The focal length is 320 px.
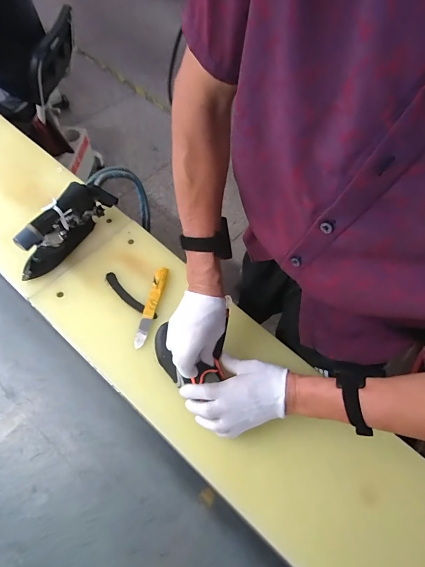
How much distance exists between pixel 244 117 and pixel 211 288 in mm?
239

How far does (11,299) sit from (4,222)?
0.711ft

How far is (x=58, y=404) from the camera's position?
58.1cm

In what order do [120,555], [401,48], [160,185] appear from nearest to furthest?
[401,48] < [120,555] < [160,185]

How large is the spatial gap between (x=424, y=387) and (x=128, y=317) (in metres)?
0.475

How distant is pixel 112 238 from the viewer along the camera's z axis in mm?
688

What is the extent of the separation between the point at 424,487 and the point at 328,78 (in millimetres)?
644

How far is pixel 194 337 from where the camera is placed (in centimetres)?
45.7

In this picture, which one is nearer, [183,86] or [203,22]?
[203,22]

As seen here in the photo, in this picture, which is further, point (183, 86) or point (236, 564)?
point (236, 564)

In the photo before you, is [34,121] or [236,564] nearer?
[236,564]

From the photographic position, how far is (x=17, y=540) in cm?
48.8

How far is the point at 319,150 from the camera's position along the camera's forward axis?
255 millimetres

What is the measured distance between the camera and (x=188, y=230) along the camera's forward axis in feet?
1.505

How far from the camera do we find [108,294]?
0.631 metres

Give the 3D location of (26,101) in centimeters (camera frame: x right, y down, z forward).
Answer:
(-63.6, -62.3, 108.9)

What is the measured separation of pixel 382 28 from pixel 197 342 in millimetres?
377

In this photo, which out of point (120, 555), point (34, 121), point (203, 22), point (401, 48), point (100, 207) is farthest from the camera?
point (34, 121)

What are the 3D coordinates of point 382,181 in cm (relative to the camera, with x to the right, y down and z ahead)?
(11.8, -7.1, 22.1)

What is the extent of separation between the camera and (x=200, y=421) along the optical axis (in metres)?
0.504

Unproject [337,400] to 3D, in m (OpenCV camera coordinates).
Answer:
(0.165, 0.154, 0.418)

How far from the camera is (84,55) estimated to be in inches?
84.99

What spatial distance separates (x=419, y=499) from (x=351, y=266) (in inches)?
19.04
